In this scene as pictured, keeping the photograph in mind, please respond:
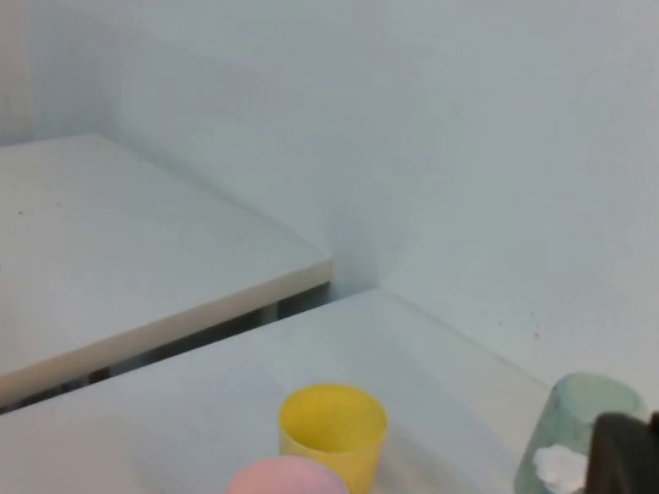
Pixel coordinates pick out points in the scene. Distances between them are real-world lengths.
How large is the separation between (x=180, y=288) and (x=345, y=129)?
26.6 cm

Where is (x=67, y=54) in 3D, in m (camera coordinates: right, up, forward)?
(-0.456, 0.336, 1.328)

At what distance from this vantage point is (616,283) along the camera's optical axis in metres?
0.645

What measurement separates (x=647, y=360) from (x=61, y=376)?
1.797 feet

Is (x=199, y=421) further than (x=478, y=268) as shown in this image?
No

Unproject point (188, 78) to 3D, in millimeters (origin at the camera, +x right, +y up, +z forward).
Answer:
(-200, 239, 1072)

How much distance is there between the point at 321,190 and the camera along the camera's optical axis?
0.920 meters

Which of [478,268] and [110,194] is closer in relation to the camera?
[478,268]

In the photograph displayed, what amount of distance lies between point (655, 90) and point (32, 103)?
1.238 m

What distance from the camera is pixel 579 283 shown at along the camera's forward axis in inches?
26.52

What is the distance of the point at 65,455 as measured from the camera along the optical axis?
594mm

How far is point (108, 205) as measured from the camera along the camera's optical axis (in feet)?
3.486

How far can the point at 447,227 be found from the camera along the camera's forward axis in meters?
0.779

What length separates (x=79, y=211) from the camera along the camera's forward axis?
1034 millimetres

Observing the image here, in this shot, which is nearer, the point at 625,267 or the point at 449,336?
the point at 625,267

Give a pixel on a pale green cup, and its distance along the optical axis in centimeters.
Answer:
(574, 431), 44.9 centimeters

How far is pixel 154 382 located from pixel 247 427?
0.109 metres

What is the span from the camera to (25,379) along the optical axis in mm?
706
